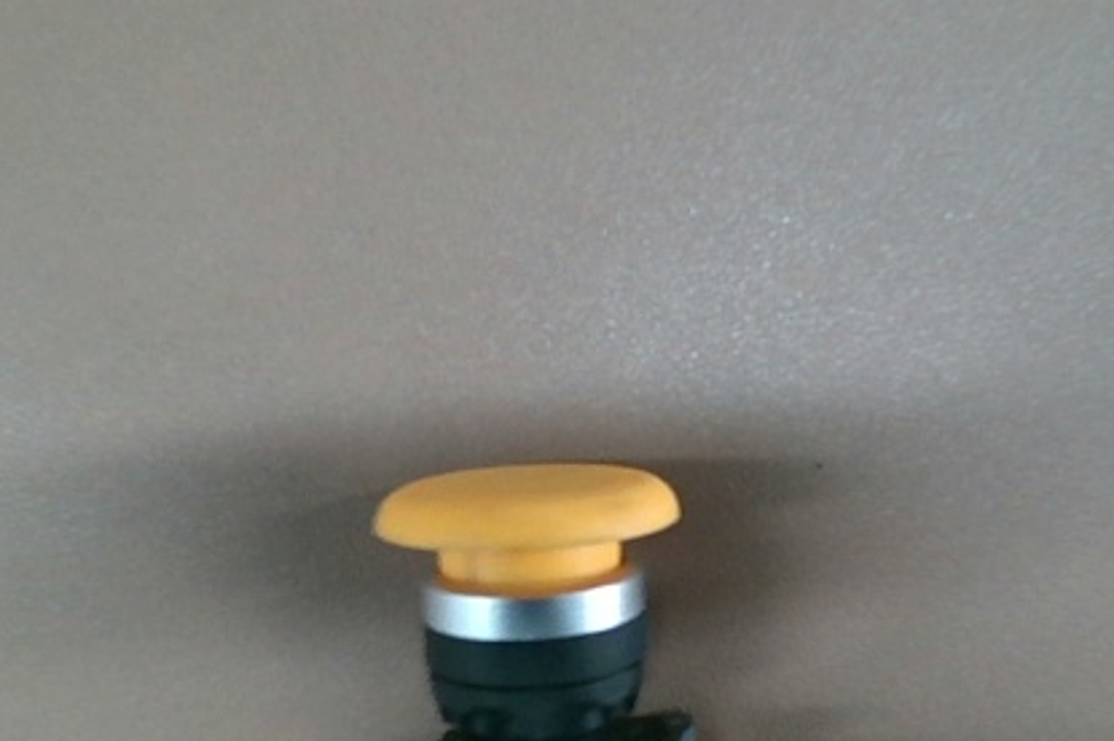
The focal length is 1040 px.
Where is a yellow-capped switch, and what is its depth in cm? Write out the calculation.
Position in the image: (538, 527)
Opposite edges: (374, 530), (659, 530)
Size in the image = 659 - 374 = 285 px
Actual size ≈ 3.6 cm
Distance from the camera = focal length · actual size / size in the image = 1040 · 3.6 / 285 = 13.1 cm
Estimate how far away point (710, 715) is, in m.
0.150
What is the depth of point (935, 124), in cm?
14.5
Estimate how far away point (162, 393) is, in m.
0.155
